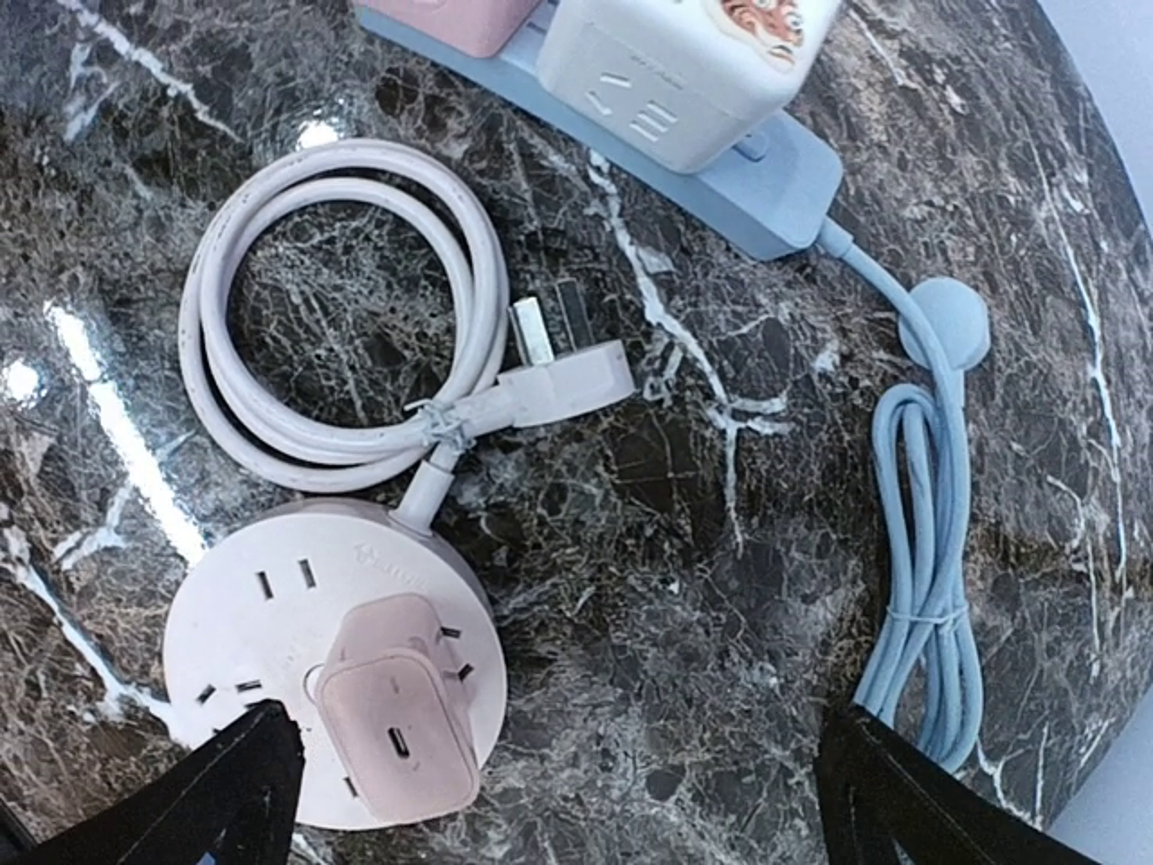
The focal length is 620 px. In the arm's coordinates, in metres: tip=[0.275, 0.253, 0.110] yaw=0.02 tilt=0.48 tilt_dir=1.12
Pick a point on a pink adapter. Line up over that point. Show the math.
Pink adapter: at (478, 27)
Where the gripper would land: (492, 596)
Gap right in the picture ≈ -0.009 m
Gap up in the picture ≈ 0.159 m
Picture right, in the arm's axes = (cos(yaw), sin(yaw)) = (cos(0.02), sin(0.02)) = (1.000, 0.020)
Picture up, in the arm's axes = (-sin(yaw), cos(yaw)) = (-0.020, 1.000)
Move = gap right × picture right + gap up × picture up = -0.009 × (1.000, 0.020) + 0.159 × (-0.020, 1.000) = (-0.012, 0.159) m
Target = tip + move = (0.275, 0.253) + (-0.012, 0.159) = (0.263, 0.412) m
Length of the move = √((-0.012)² + 0.159²) = 0.159 m
Lined up before the move (within 0.02 m)? 0.159 ≥ 0.02, so no
